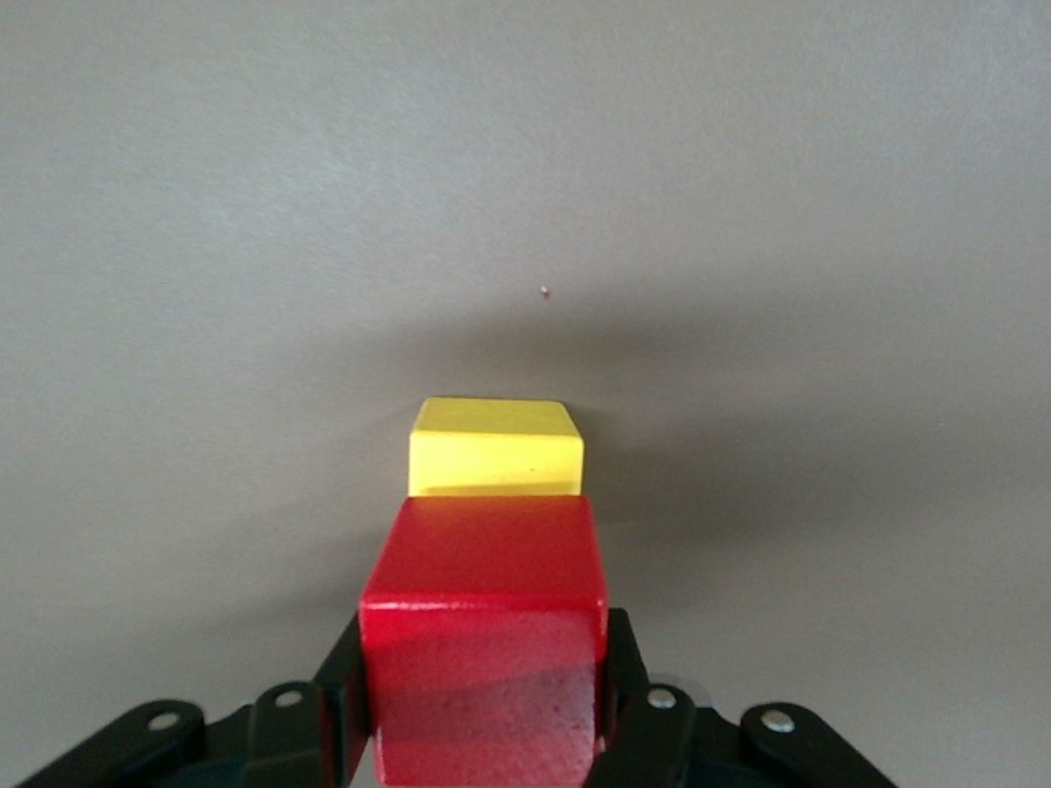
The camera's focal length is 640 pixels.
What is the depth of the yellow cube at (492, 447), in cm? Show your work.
Real span: about 4.8 cm
Opposite edges: (409, 447), (583, 447)
Span in pixels = 583 - 409 = 174 px
Distance from the camera = focal length * real span / span in pixels = 640 * 4.8 / 174 = 17.7 cm
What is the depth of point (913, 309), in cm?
23.4
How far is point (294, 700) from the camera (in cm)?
11.4
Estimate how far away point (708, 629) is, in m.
0.26
